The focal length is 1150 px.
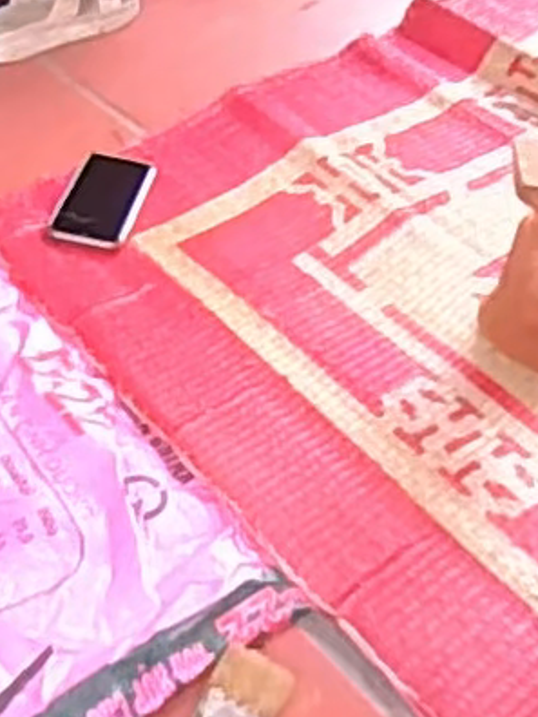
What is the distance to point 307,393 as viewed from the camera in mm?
972

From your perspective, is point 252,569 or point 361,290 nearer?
point 252,569

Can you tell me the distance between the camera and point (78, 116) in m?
1.260

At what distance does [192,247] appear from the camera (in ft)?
3.604

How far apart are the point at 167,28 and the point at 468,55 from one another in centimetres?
36.9

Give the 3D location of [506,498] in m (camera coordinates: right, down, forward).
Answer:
(0.178, 0.103, 0.924)

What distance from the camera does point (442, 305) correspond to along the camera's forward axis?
107.6cm

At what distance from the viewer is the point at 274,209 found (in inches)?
45.64

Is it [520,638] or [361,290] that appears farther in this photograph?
[361,290]

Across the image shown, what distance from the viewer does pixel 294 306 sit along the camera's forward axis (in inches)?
41.04

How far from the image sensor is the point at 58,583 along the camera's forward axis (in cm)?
82.1

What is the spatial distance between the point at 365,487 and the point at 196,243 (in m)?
0.315

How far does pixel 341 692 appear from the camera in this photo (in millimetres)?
790

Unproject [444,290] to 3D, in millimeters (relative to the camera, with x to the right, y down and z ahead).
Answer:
(161, -65, 1091)

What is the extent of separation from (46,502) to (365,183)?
51.9 centimetres

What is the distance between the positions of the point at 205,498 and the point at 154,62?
0.650 metres

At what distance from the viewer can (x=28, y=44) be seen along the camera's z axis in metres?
1.346

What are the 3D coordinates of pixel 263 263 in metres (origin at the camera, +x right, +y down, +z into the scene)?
(-0.005, -0.090, 1.089)

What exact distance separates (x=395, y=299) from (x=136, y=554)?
1.214 feet

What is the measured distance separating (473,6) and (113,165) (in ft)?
1.984
